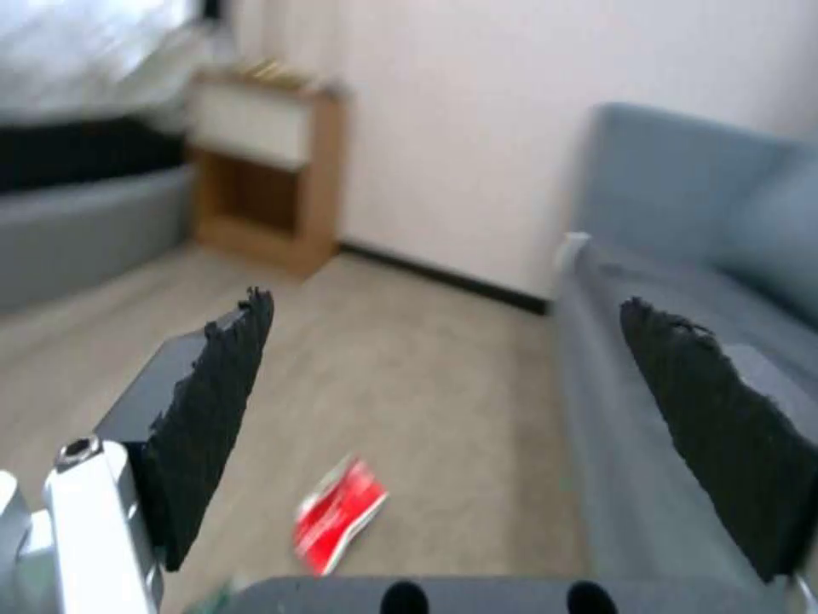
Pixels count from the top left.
Measured across, the red-and-white packet comes to 9.6 cm.
